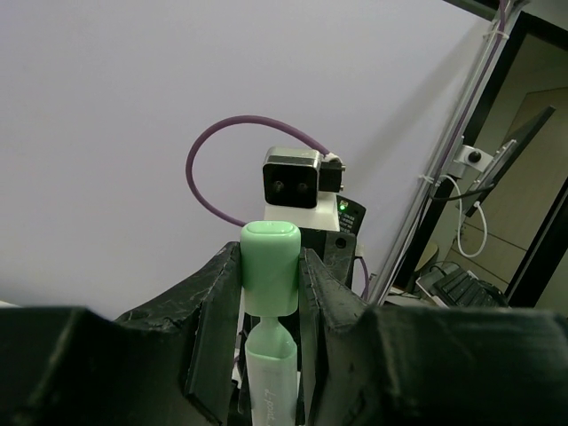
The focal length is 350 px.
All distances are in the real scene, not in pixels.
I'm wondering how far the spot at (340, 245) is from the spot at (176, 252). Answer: Looks like 585 mm.
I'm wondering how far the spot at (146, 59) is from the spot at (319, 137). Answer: Looks like 362 mm.
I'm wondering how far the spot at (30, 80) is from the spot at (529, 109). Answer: Looks like 3861 mm.
